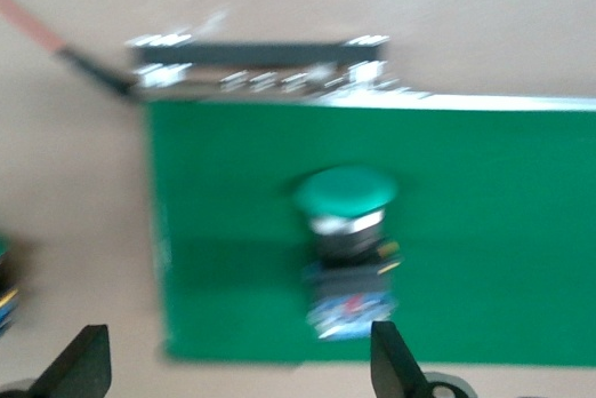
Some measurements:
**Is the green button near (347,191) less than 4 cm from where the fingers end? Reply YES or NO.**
NO

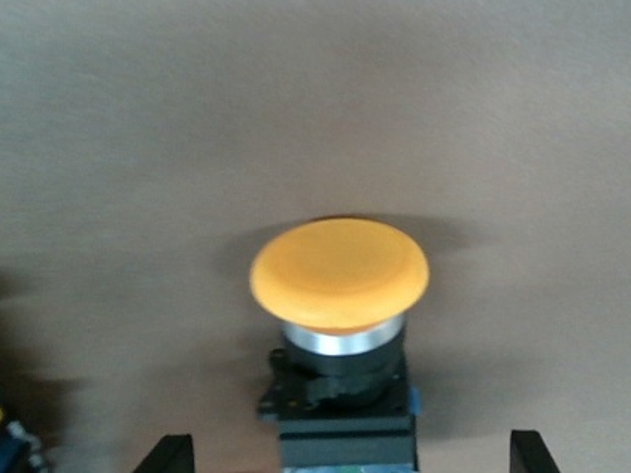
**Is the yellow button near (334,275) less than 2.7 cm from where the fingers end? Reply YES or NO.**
NO

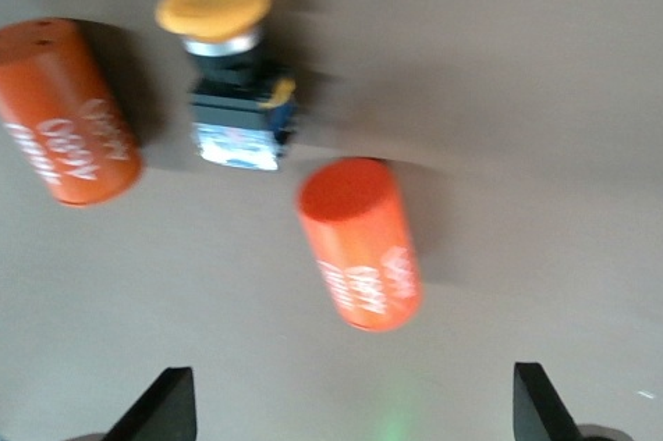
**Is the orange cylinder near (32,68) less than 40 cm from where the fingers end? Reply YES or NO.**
YES

